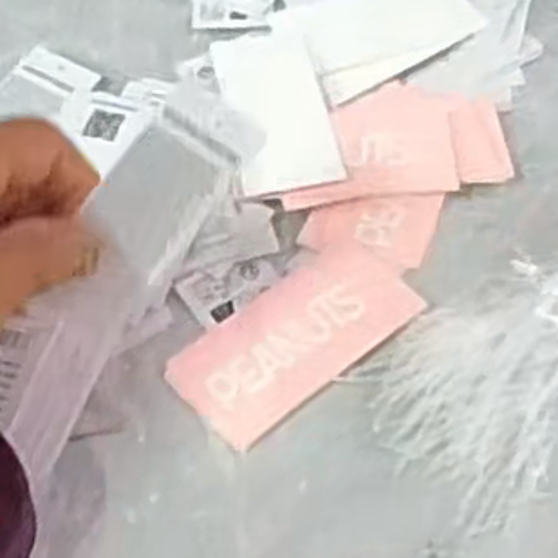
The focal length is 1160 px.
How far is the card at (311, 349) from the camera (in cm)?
45.5
